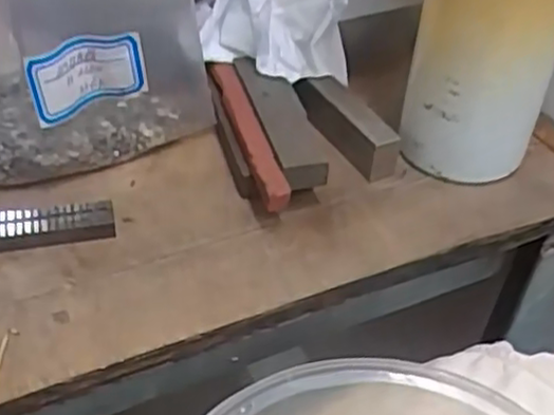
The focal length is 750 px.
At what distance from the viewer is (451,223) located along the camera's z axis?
0.385 metres

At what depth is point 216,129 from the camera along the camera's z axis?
426mm

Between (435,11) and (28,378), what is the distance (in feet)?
0.818

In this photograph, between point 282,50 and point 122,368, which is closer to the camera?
point 122,368

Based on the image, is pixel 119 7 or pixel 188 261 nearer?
pixel 188 261

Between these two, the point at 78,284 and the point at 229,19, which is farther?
the point at 229,19

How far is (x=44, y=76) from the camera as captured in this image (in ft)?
1.145

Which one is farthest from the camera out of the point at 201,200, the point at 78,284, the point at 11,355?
the point at 201,200

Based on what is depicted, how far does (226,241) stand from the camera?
1.215 feet

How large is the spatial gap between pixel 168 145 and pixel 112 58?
71mm

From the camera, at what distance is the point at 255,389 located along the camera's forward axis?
24.8cm

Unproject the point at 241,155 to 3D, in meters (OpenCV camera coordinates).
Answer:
(-0.019, -0.026, 0.392)

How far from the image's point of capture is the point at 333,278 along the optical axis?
0.355m

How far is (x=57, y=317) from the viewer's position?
33.0 centimetres

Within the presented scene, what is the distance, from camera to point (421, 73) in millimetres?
395

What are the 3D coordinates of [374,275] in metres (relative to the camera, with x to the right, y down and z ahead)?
(0.047, 0.033, 0.362)

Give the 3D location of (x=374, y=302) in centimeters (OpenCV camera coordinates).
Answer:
(4.9, 4.8, 37.9)

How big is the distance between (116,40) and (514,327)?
271 millimetres

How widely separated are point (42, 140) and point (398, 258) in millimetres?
189

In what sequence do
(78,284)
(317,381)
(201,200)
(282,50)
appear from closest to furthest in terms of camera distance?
(317,381)
(78,284)
(201,200)
(282,50)

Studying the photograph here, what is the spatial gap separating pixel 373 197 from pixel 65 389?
0.618 ft

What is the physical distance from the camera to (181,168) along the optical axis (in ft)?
1.347

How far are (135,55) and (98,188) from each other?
0.073m
